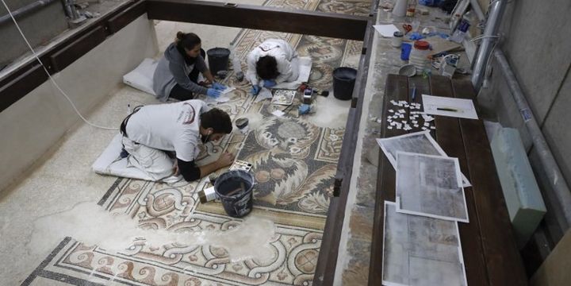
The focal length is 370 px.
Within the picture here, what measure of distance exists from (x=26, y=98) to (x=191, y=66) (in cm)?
128

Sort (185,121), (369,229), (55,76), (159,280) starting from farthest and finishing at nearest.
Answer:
(55,76), (185,121), (159,280), (369,229)

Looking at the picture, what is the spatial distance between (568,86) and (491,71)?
2.64ft

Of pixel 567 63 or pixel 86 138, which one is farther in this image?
pixel 86 138

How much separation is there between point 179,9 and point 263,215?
7.67ft

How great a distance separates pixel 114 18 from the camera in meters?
3.22

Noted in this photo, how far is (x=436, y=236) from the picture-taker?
1200mm

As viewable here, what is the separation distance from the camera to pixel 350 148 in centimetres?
171

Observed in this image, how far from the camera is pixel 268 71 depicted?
10.7 feet

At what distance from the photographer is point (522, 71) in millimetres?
1676

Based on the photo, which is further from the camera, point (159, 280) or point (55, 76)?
point (55, 76)

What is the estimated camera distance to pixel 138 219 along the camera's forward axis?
7.43 feet

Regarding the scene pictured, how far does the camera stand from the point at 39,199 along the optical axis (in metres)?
2.38

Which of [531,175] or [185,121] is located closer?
[531,175]

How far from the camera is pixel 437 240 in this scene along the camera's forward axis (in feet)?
3.90

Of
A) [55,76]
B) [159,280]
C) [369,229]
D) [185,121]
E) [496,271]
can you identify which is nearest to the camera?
[496,271]

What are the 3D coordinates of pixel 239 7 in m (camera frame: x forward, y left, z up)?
(3.45, 0.42, 1.25)

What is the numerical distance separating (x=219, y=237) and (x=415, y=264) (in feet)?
4.26

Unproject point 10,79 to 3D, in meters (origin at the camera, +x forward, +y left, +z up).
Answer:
(2.40, 1.76, 0.40)

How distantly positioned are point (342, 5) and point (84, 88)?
346 cm

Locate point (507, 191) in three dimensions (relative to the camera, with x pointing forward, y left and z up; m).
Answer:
(1.29, -0.77, -0.17)

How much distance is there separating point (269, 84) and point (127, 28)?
143 centimetres

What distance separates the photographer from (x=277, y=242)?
212cm
